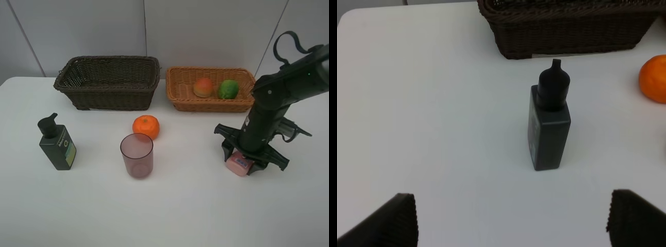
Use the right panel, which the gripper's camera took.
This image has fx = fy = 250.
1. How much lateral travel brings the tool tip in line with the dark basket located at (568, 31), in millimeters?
Right by 119 mm
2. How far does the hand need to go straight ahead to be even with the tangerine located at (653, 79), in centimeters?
~30.7 cm
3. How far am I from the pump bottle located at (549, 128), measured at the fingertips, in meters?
~0.185 m
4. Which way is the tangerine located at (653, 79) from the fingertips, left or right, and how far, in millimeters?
Right by 245 mm
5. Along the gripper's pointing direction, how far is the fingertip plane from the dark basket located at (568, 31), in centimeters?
~37.1 cm
